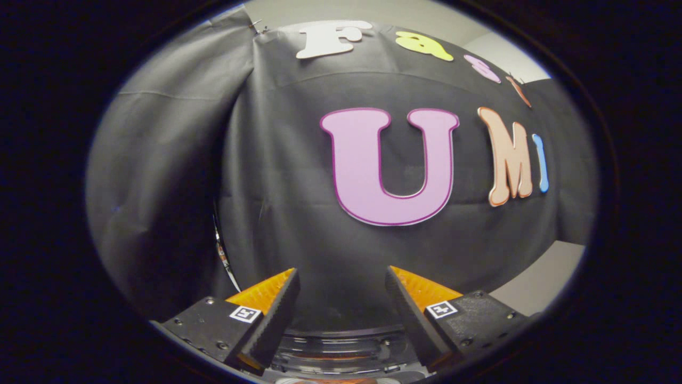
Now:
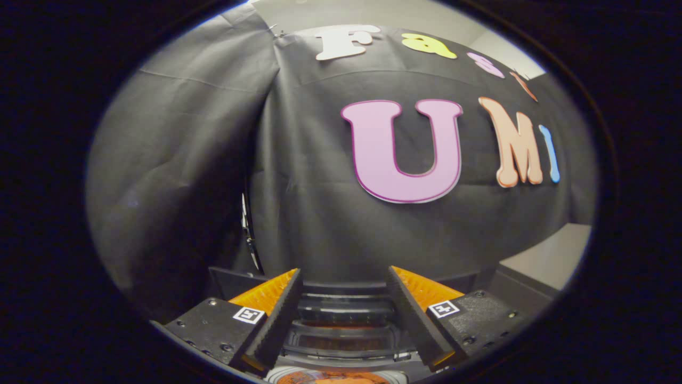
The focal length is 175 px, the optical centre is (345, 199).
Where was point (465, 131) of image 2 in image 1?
[459, 145]
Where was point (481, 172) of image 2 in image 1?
[473, 190]
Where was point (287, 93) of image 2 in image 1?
[261, 96]
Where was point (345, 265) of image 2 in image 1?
[328, 288]
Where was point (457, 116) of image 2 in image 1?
[453, 129]
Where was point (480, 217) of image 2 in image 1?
[468, 236]
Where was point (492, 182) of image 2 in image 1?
[483, 200]
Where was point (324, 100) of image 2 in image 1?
[302, 106]
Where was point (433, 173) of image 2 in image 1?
[422, 194]
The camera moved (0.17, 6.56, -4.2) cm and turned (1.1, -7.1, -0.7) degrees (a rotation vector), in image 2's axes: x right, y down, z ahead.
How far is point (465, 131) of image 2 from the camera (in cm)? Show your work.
In image 1: (459, 145)
Lens distortion: too large to triangulate
Depth: about 33.4 cm
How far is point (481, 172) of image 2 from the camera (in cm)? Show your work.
In image 1: (473, 190)
Lens distortion: too large to triangulate
Depth: about 33.8 cm
